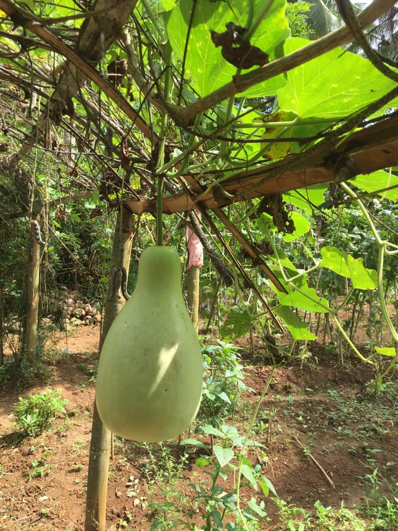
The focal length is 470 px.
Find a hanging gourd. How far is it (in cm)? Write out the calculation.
Position in the image: (152, 356)
Opposite edges: (143, 439), (162, 246)
Size in the image = √((162 - 143)² + (439 - 246)²) = 194 px
Physical size ≈ 39.0 cm
Distance from the camera = focal length · physical size / size in the image = 470 · 39.0 / 194 = 94.5 cm
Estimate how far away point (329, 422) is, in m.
3.33
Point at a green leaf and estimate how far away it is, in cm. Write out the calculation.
Position in the image: (349, 267)
Opposite edges: (320, 250), (376, 285)
Size in the image = √((376 - 320)² + (285 - 250)²) = 66 px
Physical size ≈ 18.0 cm
Distance from the camera = focal length · physical size / size in the image = 470 · 18.0 / 66 = 128.2 cm
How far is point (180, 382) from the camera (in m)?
0.94
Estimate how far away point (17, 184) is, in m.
3.51
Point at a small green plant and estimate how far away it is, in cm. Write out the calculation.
Position in the image: (221, 381)
Opposite edges: (215, 426), (225, 343)
Size in the image = √((225 - 215)² + (426 - 343)²) = 84 px
Physical size ≈ 48.0 cm
Distance from the camera = focal length · physical size / size in the image = 470 · 48.0 / 84 = 268.6 cm
